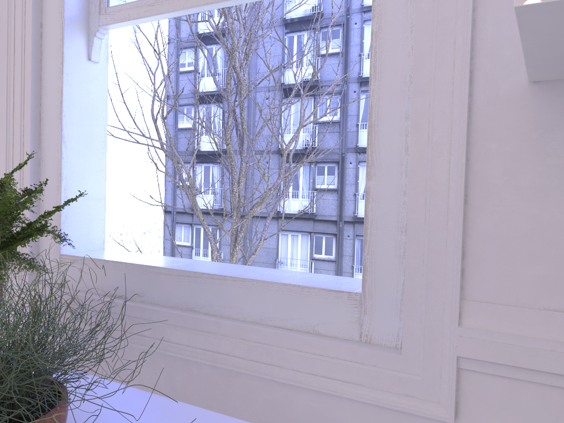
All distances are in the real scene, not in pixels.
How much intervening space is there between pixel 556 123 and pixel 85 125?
1389 millimetres

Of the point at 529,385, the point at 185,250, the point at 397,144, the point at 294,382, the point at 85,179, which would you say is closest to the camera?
the point at 529,385

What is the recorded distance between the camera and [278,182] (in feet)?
10.3

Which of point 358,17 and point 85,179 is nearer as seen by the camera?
point 85,179

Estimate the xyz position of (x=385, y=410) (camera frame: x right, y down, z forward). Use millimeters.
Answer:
(216, 415, 1022)

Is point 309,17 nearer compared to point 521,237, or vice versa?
point 521,237

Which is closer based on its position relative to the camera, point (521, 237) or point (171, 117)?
point (521, 237)

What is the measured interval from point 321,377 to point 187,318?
398mm

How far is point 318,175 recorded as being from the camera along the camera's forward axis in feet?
15.6

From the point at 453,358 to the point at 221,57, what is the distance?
488 cm

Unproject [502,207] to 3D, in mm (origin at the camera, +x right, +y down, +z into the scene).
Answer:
(410, -8, 908)

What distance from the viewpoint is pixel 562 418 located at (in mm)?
865

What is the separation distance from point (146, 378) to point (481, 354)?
35.1 inches

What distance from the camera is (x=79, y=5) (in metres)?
1.60

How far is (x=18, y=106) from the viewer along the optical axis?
1.60 metres

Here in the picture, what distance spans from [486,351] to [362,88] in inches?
154

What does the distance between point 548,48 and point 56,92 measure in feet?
4.66

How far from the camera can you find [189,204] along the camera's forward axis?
218 inches

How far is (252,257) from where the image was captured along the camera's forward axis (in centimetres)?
345

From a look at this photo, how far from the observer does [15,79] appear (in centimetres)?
161

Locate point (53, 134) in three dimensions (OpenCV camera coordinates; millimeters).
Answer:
(-742, -249, 1584)

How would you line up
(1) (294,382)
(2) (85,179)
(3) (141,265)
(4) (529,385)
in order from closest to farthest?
(4) (529,385) < (1) (294,382) < (3) (141,265) < (2) (85,179)

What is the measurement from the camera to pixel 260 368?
3.80ft
